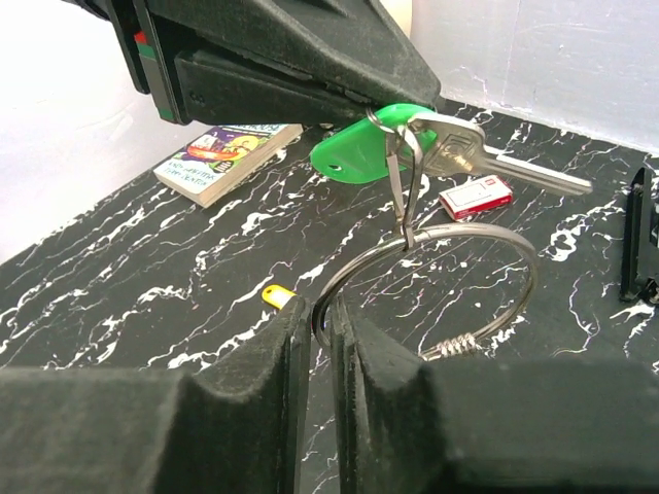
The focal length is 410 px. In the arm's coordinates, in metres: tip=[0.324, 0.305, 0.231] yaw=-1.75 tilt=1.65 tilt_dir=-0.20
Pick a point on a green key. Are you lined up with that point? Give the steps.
Green key: at (351, 156)
Going straight down, the gripper lands at: (379, 468)
Gap right in the picture ≈ 0.025 m, ignoring height (the point only appears left of the landing spot because of the viewpoint)
Gap up in the picture ≈ 0.006 m
Picture right, in the arm's axes = (cos(yaw), sin(yaw)) = (cos(-1.75), sin(-1.75)) = (-0.178, -0.984)
Picture up, in the arm's axes = (-sin(yaw), cos(yaw)) = (0.984, -0.178)
Move = gap right × picture right + gap up × picture up = 0.025 × (-0.178, -0.984) + 0.006 × (0.984, -0.178) = (0.001, -0.026) m
Goal = tip + move = (0.324, 0.305) + (0.001, -0.026) = (0.325, 0.279) m
Length of the move = √(0.001² + (-0.026)²) = 0.026 m
Lined up (within 0.02 m)? 0.026 ≥ 0.02, so no
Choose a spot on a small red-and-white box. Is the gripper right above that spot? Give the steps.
Small red-and-white box: at (488, 192)
Going straight down, the gripper lands at: (379, 468)
Gap right in the picture ≈ 0.153 m
Gap up in the picture ≈ 0.261 m
Picture right, in the arm's axes = (cos(yaw), sin(yaw)) = (cos(-1.75), sin(-1.75)) = (-0.178, -0.984)
Picture up, in the arm's axes = (-sin(yaw), cos(yaw)) = (0.984, -0.178)
Move = gap right × picture right + gap up × picture up = 0.153 × (-0.178, -0.984) + 0.261 × (0.984, -0.178) = (0.230, -0.197) m
Goal = tip + move = (0.324, 0.305) + (0.230, -0.197) = (0.554, 0.108) m
Length of the move = √(0.230² + (-0.197)²) = 0.303 m
Lined up (within 0.02 m)? 0.303 ≥ 0.02, so no
